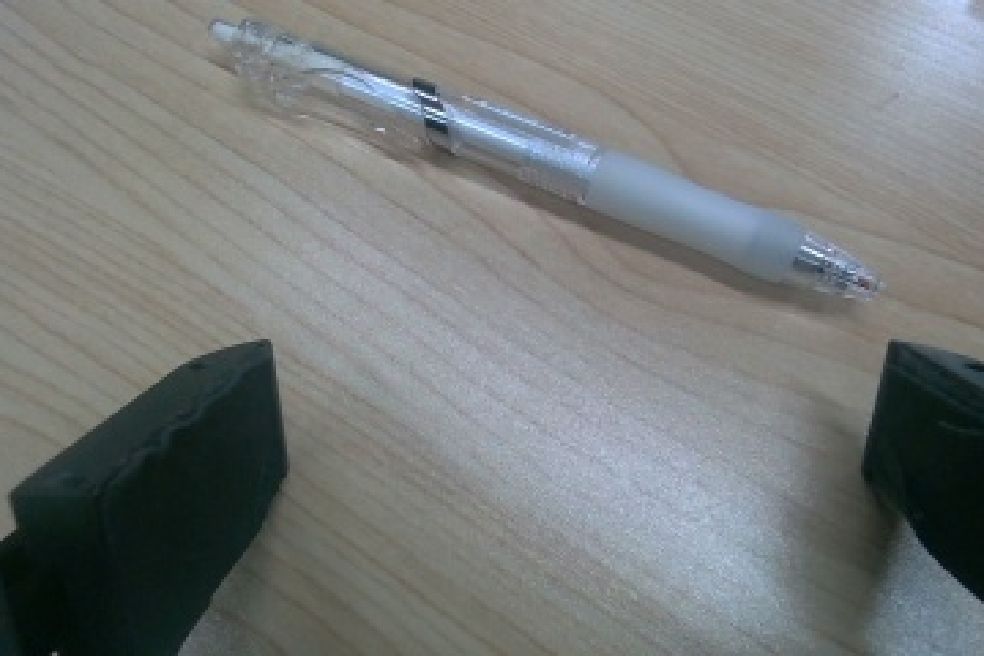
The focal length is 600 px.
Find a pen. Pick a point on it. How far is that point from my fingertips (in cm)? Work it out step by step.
Where the fingertips would meet: at (568, 362), depth ≈ 11.2 cm
Pen: at (299, 75), depth ≈ 12.9 cm
Forward = object depth - fingertip depth = 12.9 - 11.2 = 1.7 cm
Right of the fingertips ≈ -5.7 cm
Down from the fingertips ≈ -6.1 cm
Straight-line distance = √(forward² + right² + down²) = √(1.7² + (-5.7)² + (-6.1)²) = 8.5 cm
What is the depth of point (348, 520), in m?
0.093
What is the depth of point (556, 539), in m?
0.092
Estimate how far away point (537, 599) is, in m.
0.088
